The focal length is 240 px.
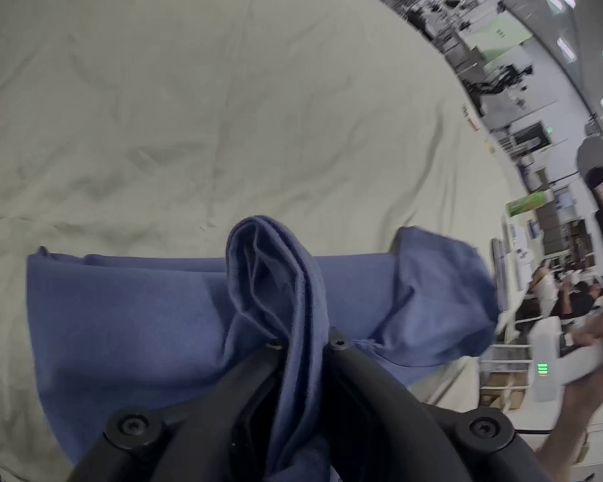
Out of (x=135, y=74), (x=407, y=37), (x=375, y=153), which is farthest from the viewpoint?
(x=407, y=37)

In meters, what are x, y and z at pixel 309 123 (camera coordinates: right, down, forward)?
(0.006, -0.105, 0.199)

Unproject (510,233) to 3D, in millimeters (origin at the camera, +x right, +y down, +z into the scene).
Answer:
(606, -9, 530)

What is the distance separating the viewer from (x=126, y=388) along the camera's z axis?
8.0cm

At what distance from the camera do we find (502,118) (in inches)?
122.29

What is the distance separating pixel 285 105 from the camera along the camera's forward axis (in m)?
0.190

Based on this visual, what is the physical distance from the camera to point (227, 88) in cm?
16.3

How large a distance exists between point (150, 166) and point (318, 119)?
0.500ft

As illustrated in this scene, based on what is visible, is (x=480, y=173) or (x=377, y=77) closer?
(x=377, y=77)

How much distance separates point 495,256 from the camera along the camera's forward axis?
387 millimetres

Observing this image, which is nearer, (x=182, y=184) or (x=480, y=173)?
(x=182, y=184)

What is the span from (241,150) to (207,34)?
13.7 cm

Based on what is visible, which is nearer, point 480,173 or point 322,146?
point 322,146

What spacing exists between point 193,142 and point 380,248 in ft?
0.565

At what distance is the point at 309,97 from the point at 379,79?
0.177 metres

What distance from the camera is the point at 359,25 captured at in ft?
1.119

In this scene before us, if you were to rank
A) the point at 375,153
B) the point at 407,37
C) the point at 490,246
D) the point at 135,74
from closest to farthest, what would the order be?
the point at 135,74
the point at 375,153
the point at 490,246
the point at 407,37

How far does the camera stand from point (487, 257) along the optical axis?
14.53 inches

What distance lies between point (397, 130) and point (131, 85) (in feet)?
0.981

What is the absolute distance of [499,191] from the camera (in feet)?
1.816

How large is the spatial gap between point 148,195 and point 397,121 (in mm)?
305

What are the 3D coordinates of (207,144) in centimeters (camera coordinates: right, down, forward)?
(-6.5, -6.5, 14.8)

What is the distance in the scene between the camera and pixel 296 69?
20.8cm
